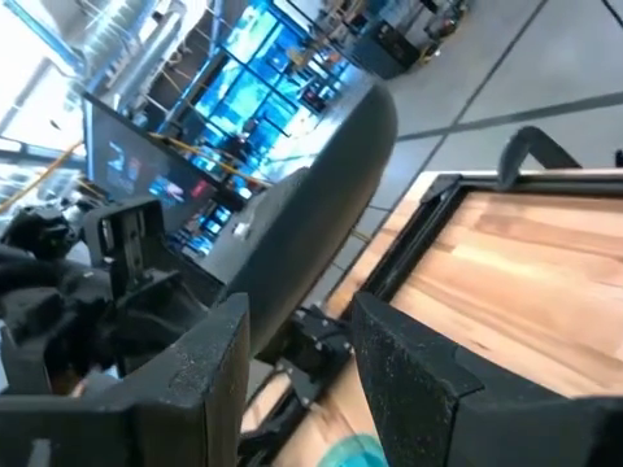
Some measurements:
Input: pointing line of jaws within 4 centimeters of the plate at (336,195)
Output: yes
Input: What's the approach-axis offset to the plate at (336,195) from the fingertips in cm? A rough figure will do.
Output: 5 centimeters
